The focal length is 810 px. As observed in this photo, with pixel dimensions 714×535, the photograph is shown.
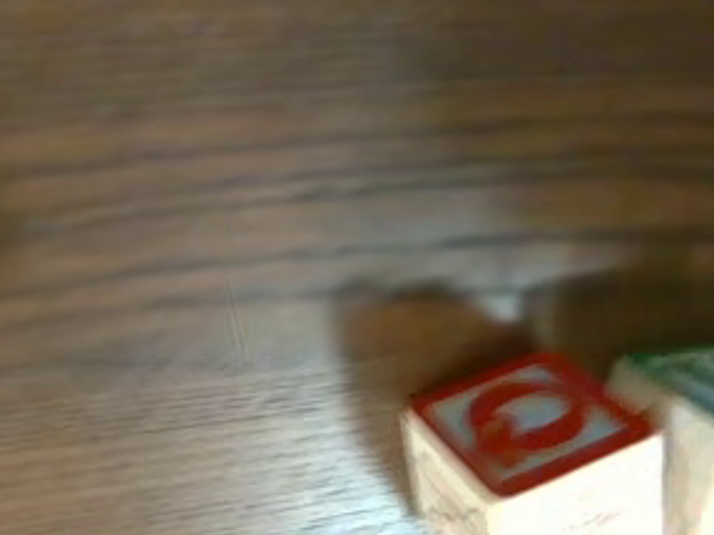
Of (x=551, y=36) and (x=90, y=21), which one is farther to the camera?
(x=551, y=36)

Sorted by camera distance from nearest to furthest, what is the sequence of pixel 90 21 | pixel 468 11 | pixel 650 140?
pixel 90 21 < pixel 468 11 < pixel 650 140

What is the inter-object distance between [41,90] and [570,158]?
8.5cm

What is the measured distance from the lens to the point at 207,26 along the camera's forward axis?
4.25 inches

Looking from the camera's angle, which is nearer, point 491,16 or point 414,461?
point 491,16

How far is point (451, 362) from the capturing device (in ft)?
0.480

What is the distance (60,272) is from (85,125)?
2.1 centimetres

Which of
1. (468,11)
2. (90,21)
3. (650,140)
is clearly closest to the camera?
(90,21)

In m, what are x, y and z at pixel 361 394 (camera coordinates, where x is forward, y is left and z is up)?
(0.141, -0.001, -0.022)

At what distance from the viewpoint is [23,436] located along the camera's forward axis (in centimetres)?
11.6

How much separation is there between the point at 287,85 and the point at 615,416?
7.4 centimetres

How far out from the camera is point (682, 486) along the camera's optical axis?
14.2 centimetres

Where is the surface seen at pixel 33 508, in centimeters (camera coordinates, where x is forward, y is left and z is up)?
(12.1, 5.1, -3.9)

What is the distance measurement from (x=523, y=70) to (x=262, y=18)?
43 millimetres

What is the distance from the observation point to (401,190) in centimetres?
13.0

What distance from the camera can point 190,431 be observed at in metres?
0.128

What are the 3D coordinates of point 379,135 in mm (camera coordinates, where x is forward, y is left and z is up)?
(125, -3, 20)

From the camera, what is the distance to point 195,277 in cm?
11.9

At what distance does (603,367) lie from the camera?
16.3 cm

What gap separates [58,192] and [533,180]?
7.7 centimetres

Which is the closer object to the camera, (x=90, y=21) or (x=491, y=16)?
(x=90, y=21)

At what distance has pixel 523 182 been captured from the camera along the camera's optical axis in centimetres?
13.9

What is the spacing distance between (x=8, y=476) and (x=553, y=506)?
8.4cm
